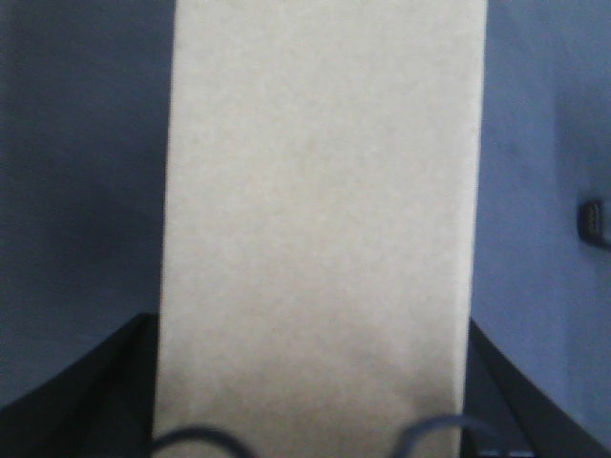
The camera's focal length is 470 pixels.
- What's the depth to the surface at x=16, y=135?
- ~24.1 cm.
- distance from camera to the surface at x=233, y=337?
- ~7.8 cm.
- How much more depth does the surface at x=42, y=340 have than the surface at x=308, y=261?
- ~15.8 cm.
